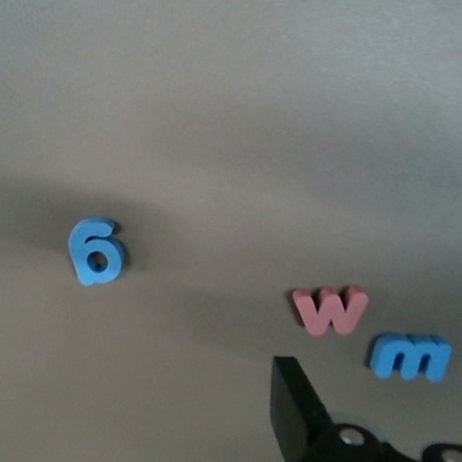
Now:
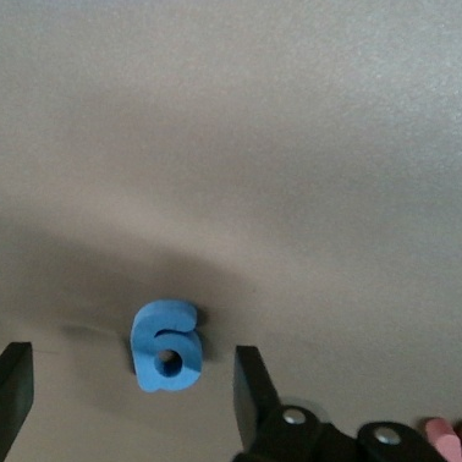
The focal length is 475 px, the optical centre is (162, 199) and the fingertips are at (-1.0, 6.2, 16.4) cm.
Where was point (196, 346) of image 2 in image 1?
[114, 246]
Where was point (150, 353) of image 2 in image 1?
[83, 256]
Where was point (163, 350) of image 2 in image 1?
[92, 252]
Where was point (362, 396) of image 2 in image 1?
[241, 276]
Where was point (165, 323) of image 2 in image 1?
[91, 232]
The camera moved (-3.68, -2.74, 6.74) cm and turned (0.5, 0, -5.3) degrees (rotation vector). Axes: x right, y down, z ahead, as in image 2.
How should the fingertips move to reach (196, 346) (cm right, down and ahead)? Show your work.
In image 1: (114, 246)
Lens distortion: small
Without the rotation = (114, 246) rotated by (-0.5, 0, 5.3) degrees = (110, 246)
Parallax in y = 246 - 346 = -100 px
Pixels from centre = 246 - 199 = 47 px
Depth = (focal length * move down - pixels from centre * move ahead) / parallax = (475 * (-2.74) - 47 * 6.74) / (-100) = (-1301.5 - 316.78) / (-100) = -1618.28 / (-100) = 16.2 cm
Right of the camera = (x - centre x) * depth / focal length = (196 - 162) * 16.2 / 475 = 1.2 cm
Down from the camera = (y - centre y) * depth / focal length = (346 - 199) * 16.2 / 475 = 5.0 cm
Offset = (right, down, depth) - fingertips = (1.2, 5.0, 16.2) - (-1.0, 6.2, 16.4) = (2.2, -1.2, -0.2) cm
Would closing now pinch that exact spot? maybe
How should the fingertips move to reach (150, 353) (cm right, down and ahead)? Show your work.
In image 1: (83, 256)
Lens distortion: small
Without the rotation = (83, 256) rotated by (-0.5, 0, 5.3) degrees = (78, 253)
Parallax in y = 253 - 353 = -100 px
Pixels from centre = 253 - 199 = 54 px
Depth = (focal length * move down - pixels from centre * move ahead) / parallax = (475 * (-2.74) - 54 * 6.74) / (-100) = (-1301.5 - 363.96) / (-100) = -1665.46 / (-100) = 16.7 cm
Right of the camera = (x - centre x) * depth / focal length = (150 - 162) * 16.7 / 475 = -0.4 cm
Down from the camera = (y - centre y) * depth / focal length = (353 - 199) * 16.7 / 475 = 5.4 cm
Offset = (right, down, depth) - fingertips = (-0.4, 5.4, 16.7) - (-1.0, 6.2, 16.4) = (0.6, -0.8, 0.3) cm
Would closing now pinch that exact spot? yes
